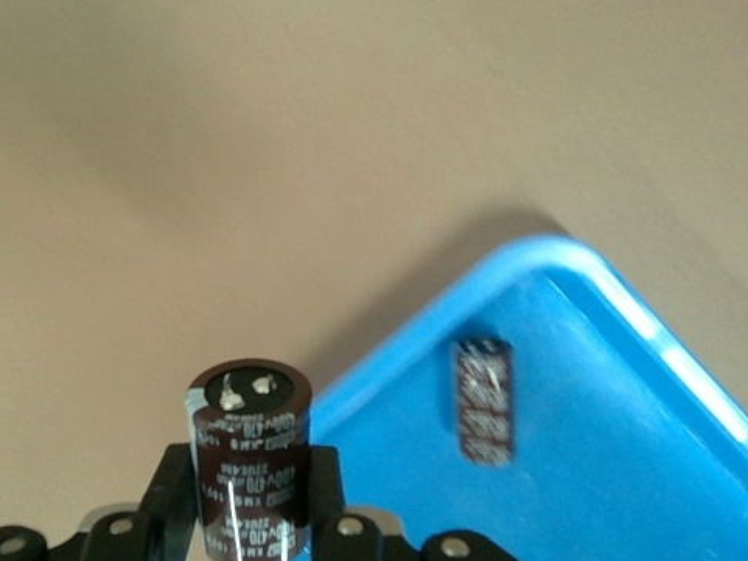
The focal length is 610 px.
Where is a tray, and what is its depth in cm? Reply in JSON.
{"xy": [636, 493], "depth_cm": 32.8}
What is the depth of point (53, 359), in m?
0.368
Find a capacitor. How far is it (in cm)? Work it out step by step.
Pixel: (246, 406)
Edge pixels: (195, 466), (307, 466)
Apparent span = 307 - 195 = 112 px
Actual span ≈ 2.7 cm
Depth = focal length × actual span / apparent span = 610 × 2.7 / 112 = 14.7 cm
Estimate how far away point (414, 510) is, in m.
0.353
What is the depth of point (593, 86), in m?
0.282
